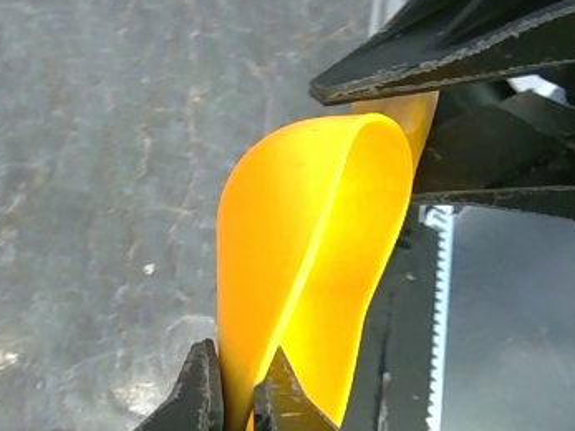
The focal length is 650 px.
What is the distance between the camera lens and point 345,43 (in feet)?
2.201

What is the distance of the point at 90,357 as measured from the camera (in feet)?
1.364

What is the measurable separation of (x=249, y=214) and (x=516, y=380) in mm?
557

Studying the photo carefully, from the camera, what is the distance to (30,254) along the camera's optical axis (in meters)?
0.419

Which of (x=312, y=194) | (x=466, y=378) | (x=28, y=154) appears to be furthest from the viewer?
(x=466, y=378)

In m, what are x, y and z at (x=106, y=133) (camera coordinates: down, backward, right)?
(-0.061, -0.484, -0.135)

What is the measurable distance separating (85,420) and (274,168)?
1.004ft

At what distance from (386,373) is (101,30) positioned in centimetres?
36.1

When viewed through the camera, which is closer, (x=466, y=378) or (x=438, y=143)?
(x=438, y=143)

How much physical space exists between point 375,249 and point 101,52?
0.383m

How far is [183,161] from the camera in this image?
51.2 cm

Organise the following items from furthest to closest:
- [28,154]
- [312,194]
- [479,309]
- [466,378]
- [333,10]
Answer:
[333,10], [479,309], [466,378], [28,154], [312,194]

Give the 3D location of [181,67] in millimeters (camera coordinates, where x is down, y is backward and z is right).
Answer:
(-122, -545, -88)

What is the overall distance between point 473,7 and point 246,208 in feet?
0.304

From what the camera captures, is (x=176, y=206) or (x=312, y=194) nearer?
(x=312, y=194)

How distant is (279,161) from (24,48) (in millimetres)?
382

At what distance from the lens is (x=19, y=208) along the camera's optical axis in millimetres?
427

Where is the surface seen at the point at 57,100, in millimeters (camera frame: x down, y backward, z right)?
(-83, -471, -168)

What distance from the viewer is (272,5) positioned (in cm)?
63.2

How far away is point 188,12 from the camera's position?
0.571 m

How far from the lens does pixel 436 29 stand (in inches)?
7.93

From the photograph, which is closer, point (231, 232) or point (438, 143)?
point (231, 232)

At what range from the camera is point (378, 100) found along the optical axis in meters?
0.209
